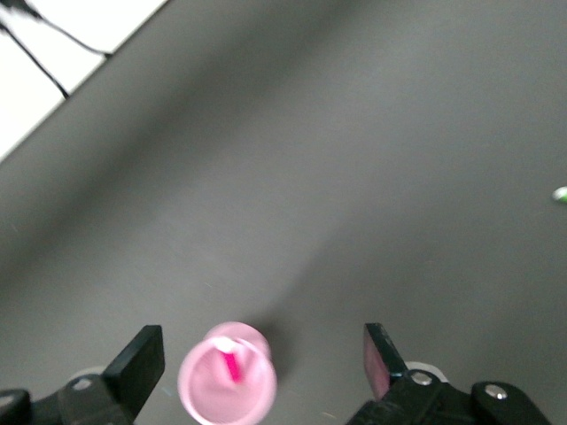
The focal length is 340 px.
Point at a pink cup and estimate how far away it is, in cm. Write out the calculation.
Pixel: (199, 391)
Endpoints: (179, 373), (275, 373)
Apparent span = 275 - 179 = 96 px
Physical span ~ 9.6 cm
Depth = focal length * physical span / apparent span = 340 * 9.6 / 96 = 34.0 cm
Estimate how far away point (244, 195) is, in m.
0.459
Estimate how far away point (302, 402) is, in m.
0.426
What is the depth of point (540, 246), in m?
0.473
